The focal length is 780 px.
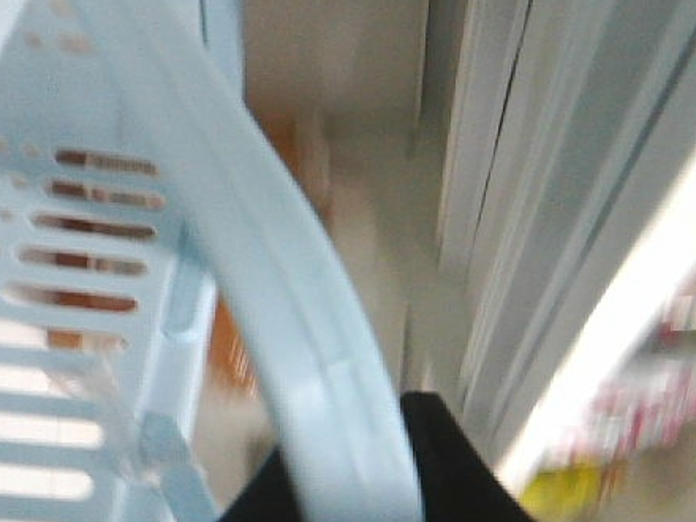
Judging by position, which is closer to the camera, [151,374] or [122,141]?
[151,374]

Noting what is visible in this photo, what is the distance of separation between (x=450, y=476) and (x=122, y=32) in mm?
73

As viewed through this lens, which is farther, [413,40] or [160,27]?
[413,40]

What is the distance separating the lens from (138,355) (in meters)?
0.298

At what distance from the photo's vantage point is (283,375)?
0.080 metres

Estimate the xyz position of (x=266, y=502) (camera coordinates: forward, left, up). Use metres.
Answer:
(0.085, 0.009, -0.026)

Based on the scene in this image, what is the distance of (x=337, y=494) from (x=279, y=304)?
20mm

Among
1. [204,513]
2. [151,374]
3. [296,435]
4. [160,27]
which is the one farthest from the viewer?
[151,374]

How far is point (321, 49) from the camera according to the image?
61.5cm

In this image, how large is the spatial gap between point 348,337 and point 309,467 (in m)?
0.014

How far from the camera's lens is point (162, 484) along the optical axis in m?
0.267

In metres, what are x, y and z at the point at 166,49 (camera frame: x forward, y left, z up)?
(0.104, 0.024, 0.028)

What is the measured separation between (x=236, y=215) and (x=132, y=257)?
0.243m

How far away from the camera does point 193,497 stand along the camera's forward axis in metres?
0.257

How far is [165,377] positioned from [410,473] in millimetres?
226

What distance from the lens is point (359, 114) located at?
0.677 meters

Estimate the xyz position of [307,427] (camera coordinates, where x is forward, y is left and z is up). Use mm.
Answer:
(80, 4, -17)

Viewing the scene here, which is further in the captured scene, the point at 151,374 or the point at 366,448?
the point at 151,374

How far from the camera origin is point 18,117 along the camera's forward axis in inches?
13.41

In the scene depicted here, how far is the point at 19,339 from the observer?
0.996 ft

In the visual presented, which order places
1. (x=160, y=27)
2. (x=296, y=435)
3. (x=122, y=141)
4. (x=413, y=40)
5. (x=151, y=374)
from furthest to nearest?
(x=413, y=40) → (x=122, y=141) → (x=151, y=374) → (x=160, y=27) → (x=296, y=435)

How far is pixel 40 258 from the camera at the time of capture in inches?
12.25
